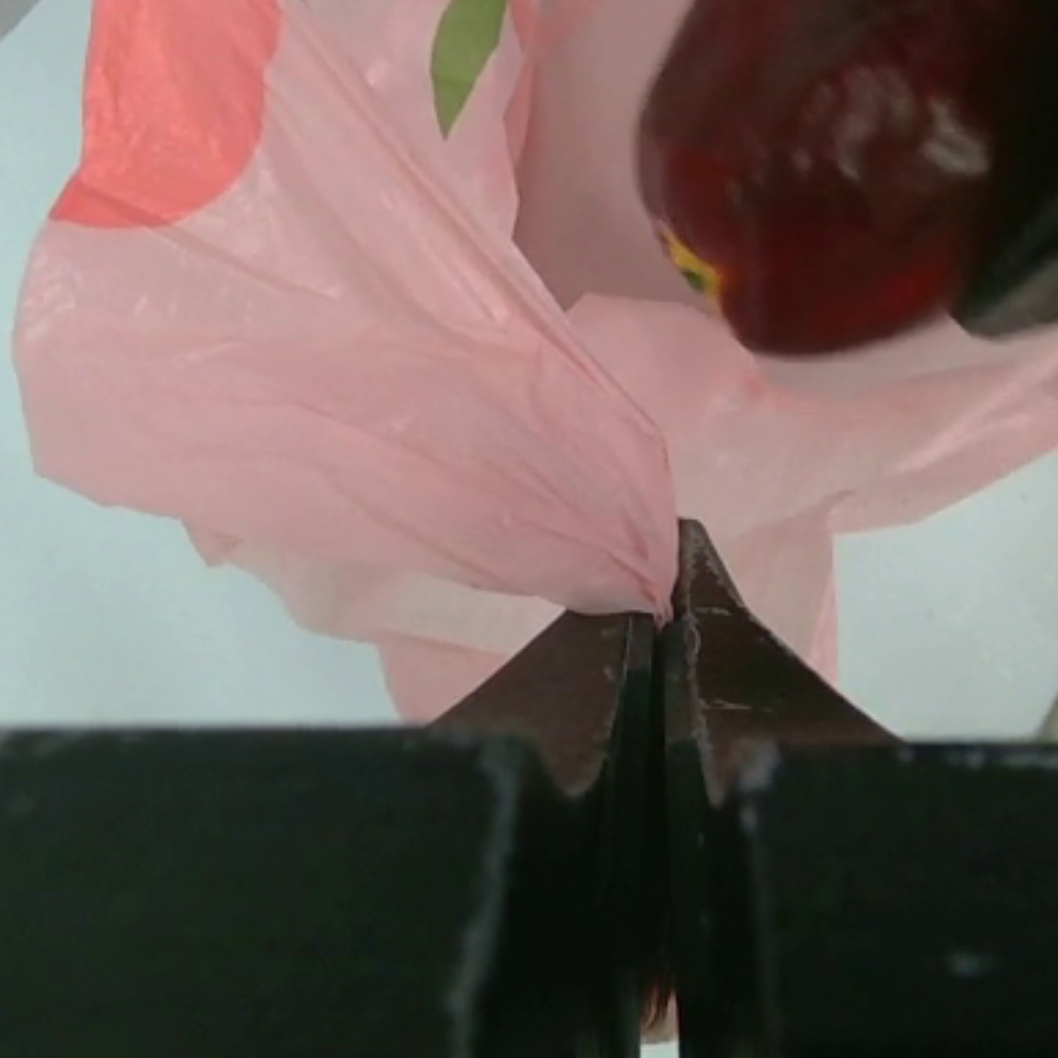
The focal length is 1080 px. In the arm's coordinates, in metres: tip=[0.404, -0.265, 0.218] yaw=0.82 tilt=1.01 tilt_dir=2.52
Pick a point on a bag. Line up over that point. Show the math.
Bag: at (361, 322)
Spot straight below the gripper: (794, 537)
Gap right in the image ≈ -0.038 m
Gap up in the image ≈ 0.030 m
Image right, in the arm's axes = (cos(yaw), sin(yaw)) = (cos(0.82), sin(0.82)) = (0.682, 0.731)
Image up, in the arm's axes = (-sin(yaw), cos(yaw)) = (-0.731, 0.682)
Move = gap right · image right + gap up · image up = -0.038 · (0.682, 0.731) + 0.030 · (-0.731, 0.682) = (-0.048, -0.007) m
Goal = tip + move = (0.404, -0.265) + (-0.048, -0.007) = (0.356, -0.272) m
Length of the move = √((-0.048)² + (-0.007)²) = 0.049 m
Already lined up (within 0.02 m)? 0.049 ≥ 0.02, so no
